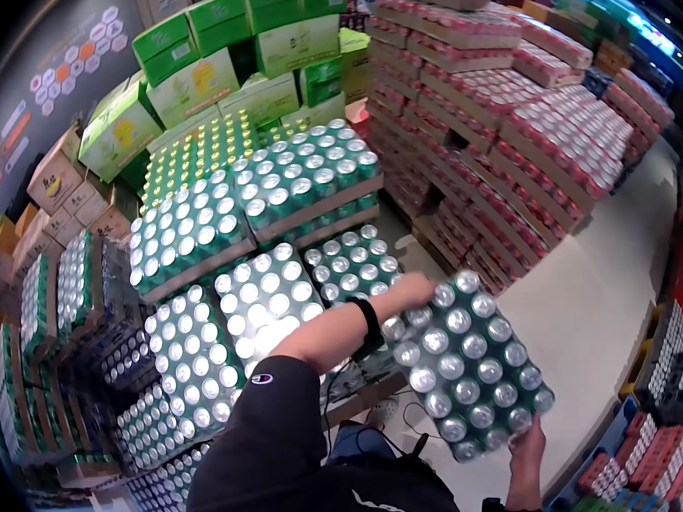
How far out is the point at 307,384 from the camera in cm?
31.6

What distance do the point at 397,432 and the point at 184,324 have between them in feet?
3.62

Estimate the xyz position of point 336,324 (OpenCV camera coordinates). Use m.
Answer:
(-0.008, 0.096, 0.385)

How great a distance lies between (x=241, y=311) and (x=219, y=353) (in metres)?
0.13

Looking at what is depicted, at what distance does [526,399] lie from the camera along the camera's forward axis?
0.43 meters

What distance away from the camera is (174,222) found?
703mm

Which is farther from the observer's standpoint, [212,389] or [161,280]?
[161,280]

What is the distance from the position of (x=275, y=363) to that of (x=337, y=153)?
2.057 ft

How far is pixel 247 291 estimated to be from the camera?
71.7cm

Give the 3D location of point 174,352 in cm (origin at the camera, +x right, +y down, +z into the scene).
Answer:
(-48.0, 26.3, 65.1)

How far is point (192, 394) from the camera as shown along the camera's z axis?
591mm

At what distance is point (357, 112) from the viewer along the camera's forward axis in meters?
1.46

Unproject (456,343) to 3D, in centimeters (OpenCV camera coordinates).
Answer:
(24.0, 18.7, 53.5)

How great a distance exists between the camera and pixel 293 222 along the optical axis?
0.77 metres

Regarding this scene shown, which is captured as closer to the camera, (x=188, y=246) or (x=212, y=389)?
(x=212, y=389)

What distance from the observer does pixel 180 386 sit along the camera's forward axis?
1.992 ft

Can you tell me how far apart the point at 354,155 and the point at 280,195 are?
0.24m

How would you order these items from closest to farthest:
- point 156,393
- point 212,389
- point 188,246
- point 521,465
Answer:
point 521,465 < point 212,389 < point 188,246 < point 156,393

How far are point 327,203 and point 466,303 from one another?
1.493ft

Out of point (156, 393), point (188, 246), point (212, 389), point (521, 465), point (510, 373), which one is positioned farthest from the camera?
point (156, 393)

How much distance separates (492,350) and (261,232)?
635 mm

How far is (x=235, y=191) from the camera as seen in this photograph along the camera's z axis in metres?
0.75
